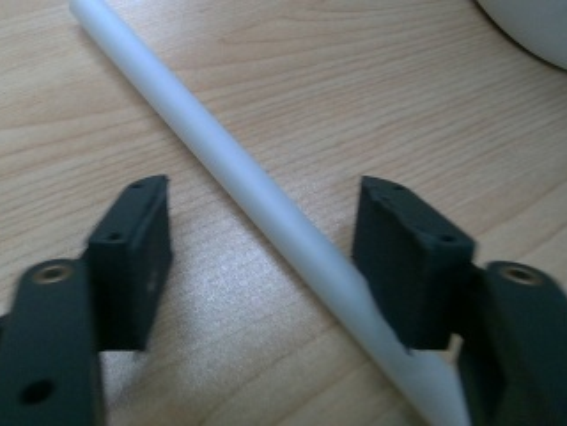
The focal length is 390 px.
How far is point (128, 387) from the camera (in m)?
0.09
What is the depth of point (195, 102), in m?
0.12
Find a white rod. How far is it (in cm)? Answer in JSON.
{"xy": [422, 377], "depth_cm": 7.9}
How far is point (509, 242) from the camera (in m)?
0.11
